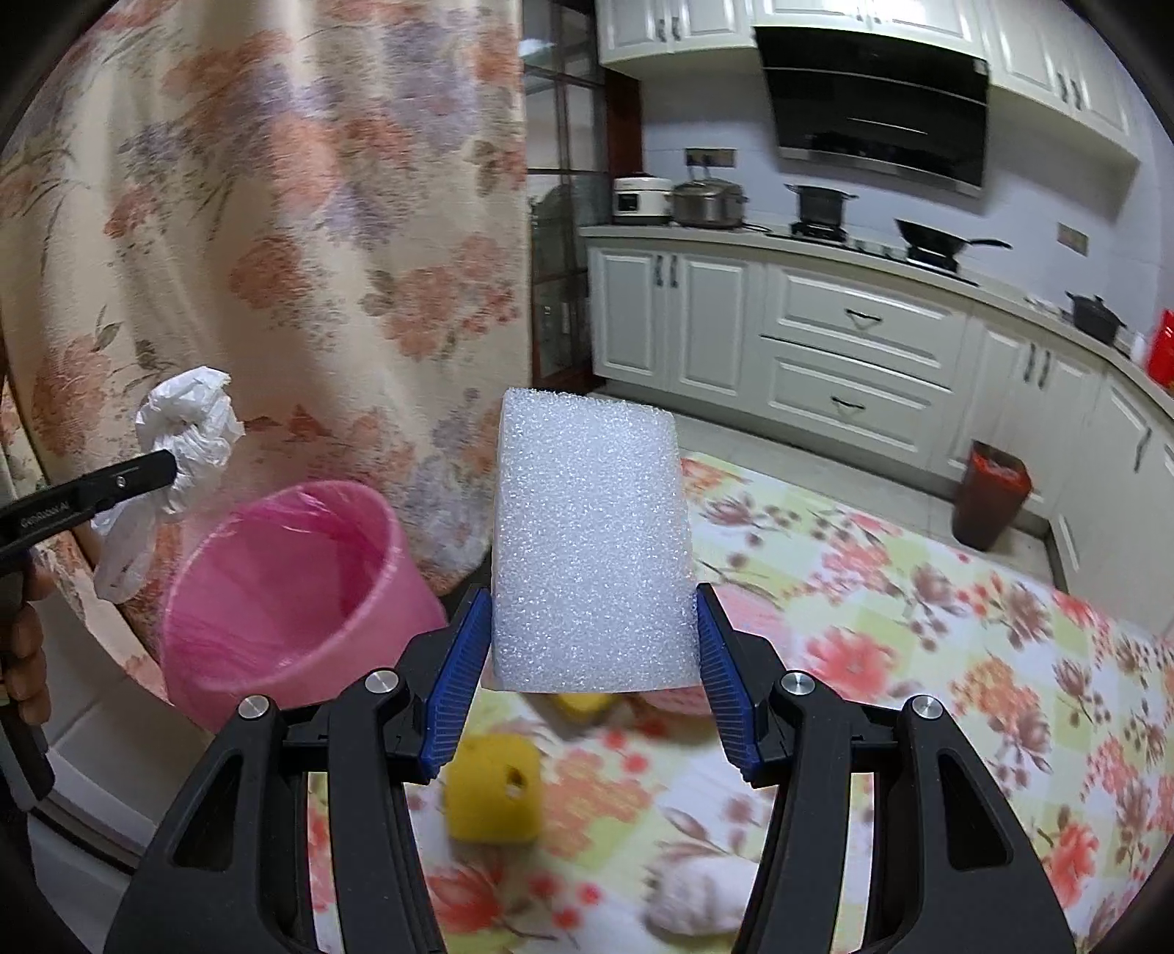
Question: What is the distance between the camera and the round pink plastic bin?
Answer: 403 mm

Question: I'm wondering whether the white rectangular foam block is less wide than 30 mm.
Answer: nope

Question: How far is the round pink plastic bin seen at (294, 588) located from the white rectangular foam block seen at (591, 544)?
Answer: 444 mm

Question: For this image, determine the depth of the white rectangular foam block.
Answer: 109 mm

